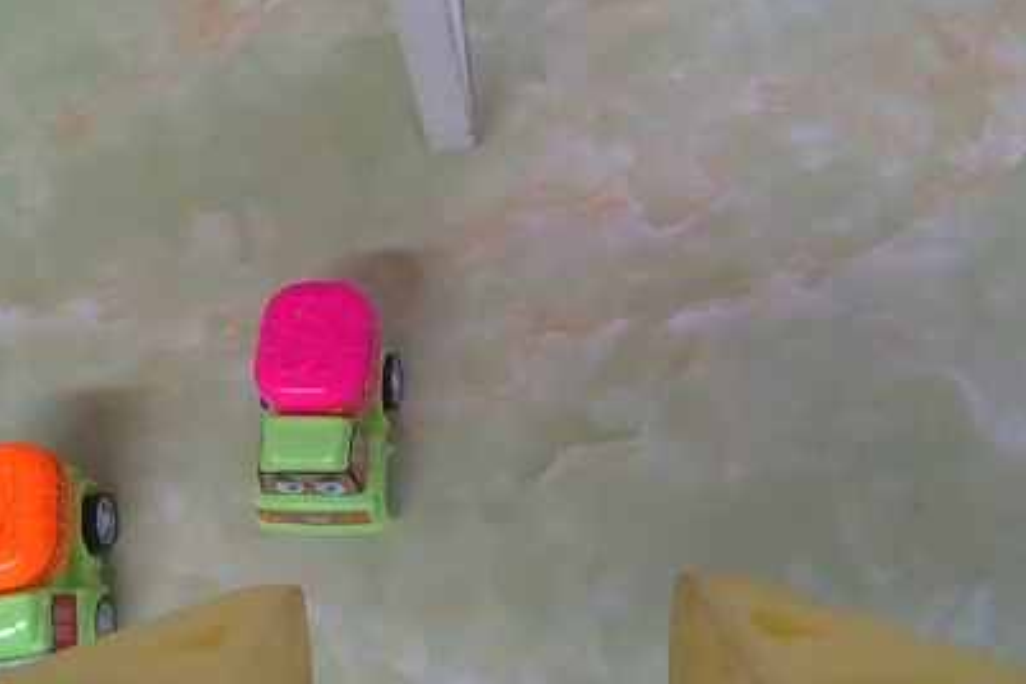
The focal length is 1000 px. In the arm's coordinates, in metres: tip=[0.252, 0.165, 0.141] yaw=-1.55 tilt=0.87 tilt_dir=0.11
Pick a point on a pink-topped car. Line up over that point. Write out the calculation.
Pink-topped car: at (322, 404)
Spot straight below the gripper: (556, 664)
Gap right in the picture ≈ -0.045 m
Gap up in the picture ≈ 0.051 m
Picture right, in the arm's axes = (cos(yaw), sin(yaw)) = (cos(-1.55), sin(-1.55)) = (0.021, -1.000)
Picture up, in the arm's axes = (-sin(yaw), cos(yaw)) = (1.000, 0.021)
Move = gap right × picture right + gap up × picture up = -0.045 × (0.021, -1.000) + 0.051 × (1.000, 0.021) = (0.050, 0.046) m
Goal = tip + move = (0.252, 0.165) + (0.050, 0.046) = (0.302, 0.211) m
Length of the move = √(0.050² + 0.046²) = 0.068 m
Already lined up (within 0.02 m)? 0.068 ≥ 0.02, so no
